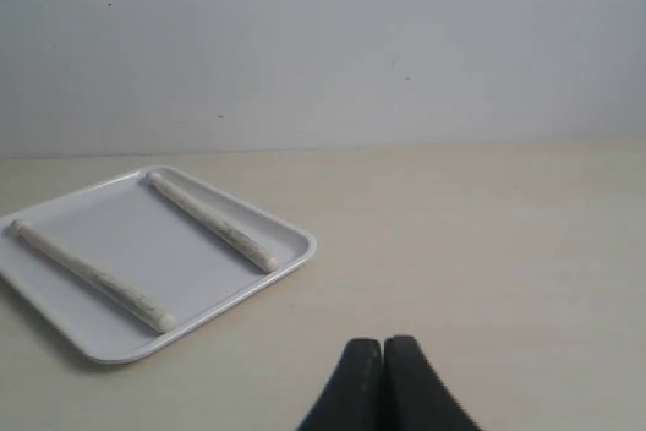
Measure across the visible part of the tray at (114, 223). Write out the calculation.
Real span ≈ 19.6 cm
Opposite edges: (32, 302), (270, 214)
Apparent span = √((270 − 32)² + (302 − 214)²) = 254 px
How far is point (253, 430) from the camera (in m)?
0.35
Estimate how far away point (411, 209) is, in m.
0.57
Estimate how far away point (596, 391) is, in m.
0.37
